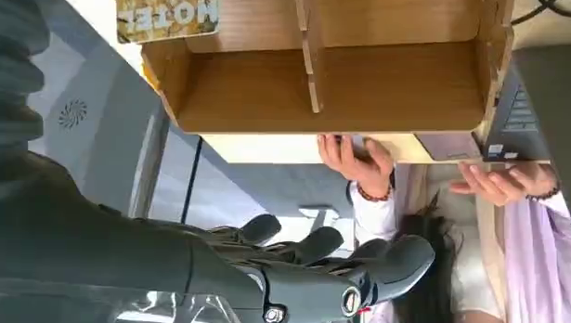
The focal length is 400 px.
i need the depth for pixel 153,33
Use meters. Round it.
0.19 m

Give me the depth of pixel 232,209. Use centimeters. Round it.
423 cm

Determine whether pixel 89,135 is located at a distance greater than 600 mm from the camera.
yes

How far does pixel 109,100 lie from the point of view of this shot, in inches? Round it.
47 in

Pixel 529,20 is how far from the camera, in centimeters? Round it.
32 cm

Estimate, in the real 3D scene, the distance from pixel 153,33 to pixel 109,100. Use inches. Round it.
44 in

